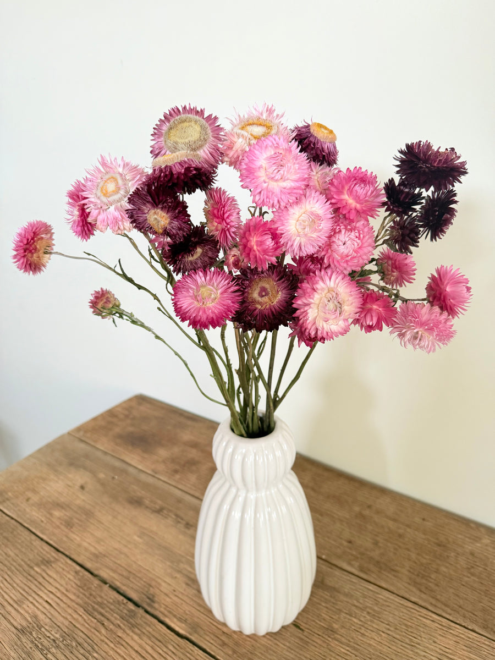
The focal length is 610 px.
<question>Tell me how wide the white ceramic vase at column 254, row 532 is.
a) 21 cm
b) 9 cm
c) 6 cm
d) 14 cm</question>
<answer>b) 9 cm</answer>
<question>What's the spatial distance between the pink strawflower at column 111, row 192 and the dark burgundy strawflower at column 429, row 166?
a) 4 cm
b) 10 cm
c) 21 cm</question>
<answer>c) 21 cm</answer>
<question>The white ceramic vase at column 254, row 532 — how long is it?
a) 9 cm
b) 16 cm</question>
<answer>b) 16 cm</answer>
<question>Looking at this photo, what's the depth of the pink strawflower at column 111, row 192?
a) 66 cm
b) 15 cm
c) 24 cm
d) 40 cm</question>
<answer>d) 40 cm</answer>
